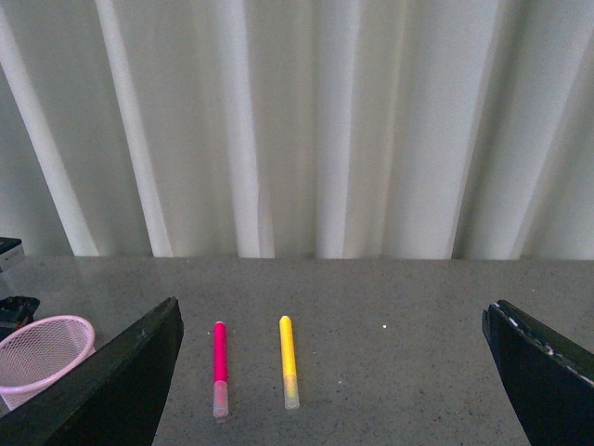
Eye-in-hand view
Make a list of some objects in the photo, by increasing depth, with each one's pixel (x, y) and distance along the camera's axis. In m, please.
1. pink plastic basket: [36, 355]; 0.380 m
2. pink marker: [220, 389]; 0.407 m
3. yellow marker: [288, 356]; 0.446 m

